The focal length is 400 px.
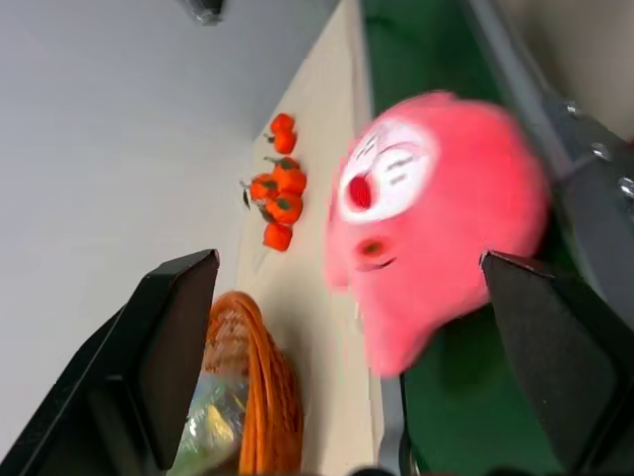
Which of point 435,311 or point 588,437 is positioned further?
point 435,311

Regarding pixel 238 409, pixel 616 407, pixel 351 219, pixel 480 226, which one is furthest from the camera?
pixel 238 409

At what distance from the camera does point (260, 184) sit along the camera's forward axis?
606 mm

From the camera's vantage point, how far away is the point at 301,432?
0.325 meters

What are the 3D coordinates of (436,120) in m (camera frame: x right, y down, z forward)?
(0.043, -0.043, 0.144)

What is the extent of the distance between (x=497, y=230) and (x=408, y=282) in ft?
0.115

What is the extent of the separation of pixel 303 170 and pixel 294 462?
36.4cm

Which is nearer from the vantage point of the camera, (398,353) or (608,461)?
(608,461)

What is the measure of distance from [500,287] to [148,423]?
80mm

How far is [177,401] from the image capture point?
74 millimetres

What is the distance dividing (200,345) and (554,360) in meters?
0.073

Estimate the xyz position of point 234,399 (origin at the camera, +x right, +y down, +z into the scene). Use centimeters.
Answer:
(-6.6, 13.0, 32.0)

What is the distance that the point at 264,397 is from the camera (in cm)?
29.7

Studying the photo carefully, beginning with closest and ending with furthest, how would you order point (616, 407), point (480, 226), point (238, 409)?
1. point (616, 407)
2. point (480, 226)
3. point (238, 409)

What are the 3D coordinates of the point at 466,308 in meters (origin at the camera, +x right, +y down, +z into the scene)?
(0.050, 0.024, 0.134)

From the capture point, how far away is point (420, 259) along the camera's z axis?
0.138 metres

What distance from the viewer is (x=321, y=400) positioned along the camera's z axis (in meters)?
0.321

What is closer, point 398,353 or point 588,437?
point 588,437

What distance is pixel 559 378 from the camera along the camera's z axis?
73 mm

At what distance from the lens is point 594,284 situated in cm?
11.1

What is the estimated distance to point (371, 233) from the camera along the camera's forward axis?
0.484ft

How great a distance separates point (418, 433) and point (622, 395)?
0.103 m

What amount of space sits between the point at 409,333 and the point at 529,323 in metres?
0.065
